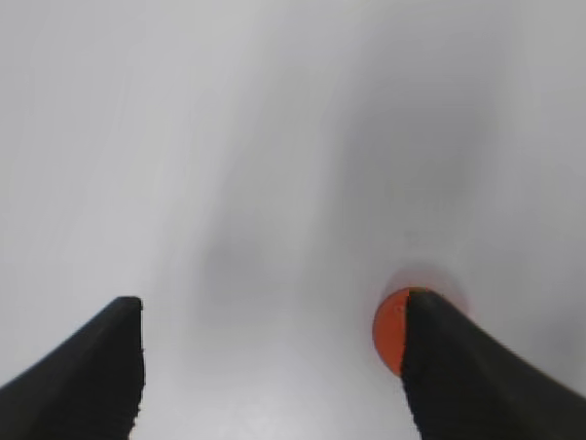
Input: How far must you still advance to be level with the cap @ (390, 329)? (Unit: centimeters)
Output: Approximately 3.7 centimeters.
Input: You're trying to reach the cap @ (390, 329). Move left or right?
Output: Right.
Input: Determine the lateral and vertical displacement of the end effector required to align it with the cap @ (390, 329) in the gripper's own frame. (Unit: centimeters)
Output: Right 3.8 centimeters / down 2.6 centimeters.
